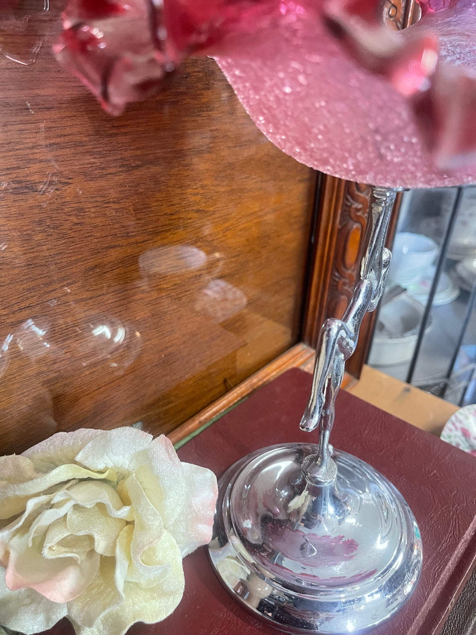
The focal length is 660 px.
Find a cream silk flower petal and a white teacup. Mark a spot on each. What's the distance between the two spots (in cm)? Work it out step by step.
Cream silk flower petal: pixel (143, 535), depth ≈ 32.0 cm
White teacup: pixel (410, 258), depth ≈ 80.1 cm
Offset in the image plane ≈ 31.0 cm
Depth offset = 80.1 − 32.0 = 48.1 cm
Total distance = √(offset in the image plane² + depth offset²) = √(31.0² + 48.1²) = 57.2 cm
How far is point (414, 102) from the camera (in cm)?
23.0
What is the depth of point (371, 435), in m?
0.48
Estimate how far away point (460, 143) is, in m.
0.23
